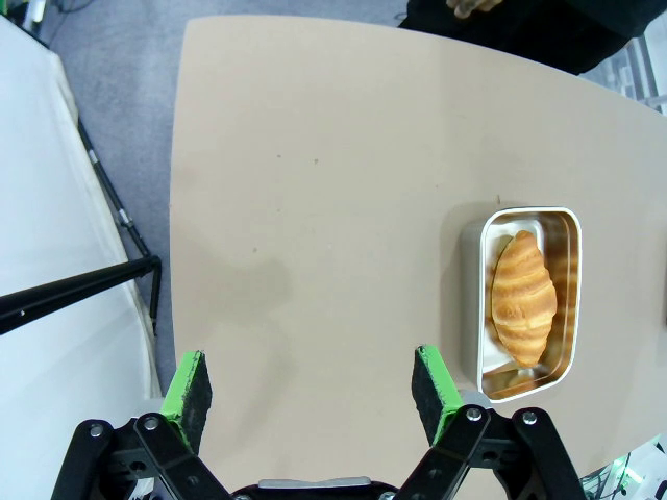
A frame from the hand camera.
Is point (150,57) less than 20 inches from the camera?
no
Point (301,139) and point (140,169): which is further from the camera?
point (140,169)
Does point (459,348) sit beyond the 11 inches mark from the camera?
yes
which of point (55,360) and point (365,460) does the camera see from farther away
point (55,360)
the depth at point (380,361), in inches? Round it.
14 inches
